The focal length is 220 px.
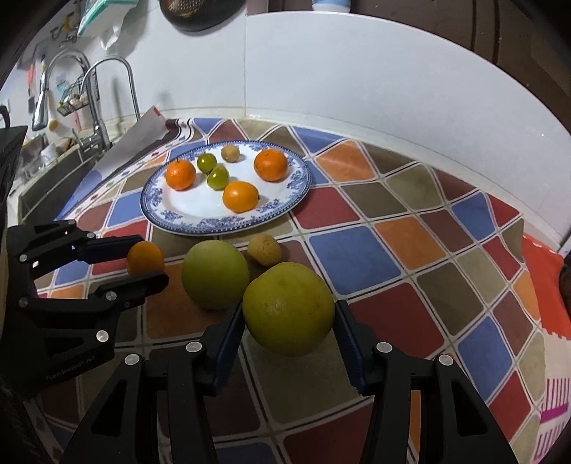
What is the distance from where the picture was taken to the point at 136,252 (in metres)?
0.13

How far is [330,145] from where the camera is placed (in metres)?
0.30

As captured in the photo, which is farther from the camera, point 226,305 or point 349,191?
point 349,191

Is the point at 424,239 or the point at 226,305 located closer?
the point at 226,305

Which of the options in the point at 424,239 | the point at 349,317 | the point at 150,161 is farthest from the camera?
the point at 150,161

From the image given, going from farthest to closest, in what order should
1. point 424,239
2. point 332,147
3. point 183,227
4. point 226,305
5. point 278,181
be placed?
point 332,147
point 278,181
point 424,239
point 183,227
point 226,305

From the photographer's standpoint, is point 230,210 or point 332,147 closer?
point 230,210

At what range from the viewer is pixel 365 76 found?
231mm

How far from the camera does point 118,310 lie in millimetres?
92

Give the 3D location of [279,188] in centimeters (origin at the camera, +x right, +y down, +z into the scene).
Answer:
(-1.0, -6.5, 24.8)

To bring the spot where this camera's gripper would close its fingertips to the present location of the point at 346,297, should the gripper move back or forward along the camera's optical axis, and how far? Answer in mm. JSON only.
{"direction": "forward", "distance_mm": 37}

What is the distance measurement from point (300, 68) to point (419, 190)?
25.8cm

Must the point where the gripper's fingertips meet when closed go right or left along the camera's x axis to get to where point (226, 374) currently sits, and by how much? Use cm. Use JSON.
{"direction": "left", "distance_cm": 2.5}

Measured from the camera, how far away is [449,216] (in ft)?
0.82

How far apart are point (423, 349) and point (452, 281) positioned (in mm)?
89

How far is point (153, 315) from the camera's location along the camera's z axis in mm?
144

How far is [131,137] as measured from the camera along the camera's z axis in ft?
1.07

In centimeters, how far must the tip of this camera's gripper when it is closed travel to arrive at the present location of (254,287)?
3.2

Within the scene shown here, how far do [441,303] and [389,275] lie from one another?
6.0cm

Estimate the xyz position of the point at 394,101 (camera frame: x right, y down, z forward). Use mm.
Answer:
(153, -207, 241)

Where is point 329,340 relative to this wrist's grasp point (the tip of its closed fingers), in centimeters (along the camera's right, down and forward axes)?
(2.7, 3.0, 1.3)

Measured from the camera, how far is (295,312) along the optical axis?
0.315 feet

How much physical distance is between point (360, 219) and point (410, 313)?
0.377 feet

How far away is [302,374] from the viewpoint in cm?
12.5

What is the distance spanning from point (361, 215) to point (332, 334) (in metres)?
0.14

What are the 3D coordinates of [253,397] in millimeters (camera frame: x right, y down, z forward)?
(-22, 95, 113)

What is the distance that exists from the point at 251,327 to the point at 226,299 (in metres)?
0.04
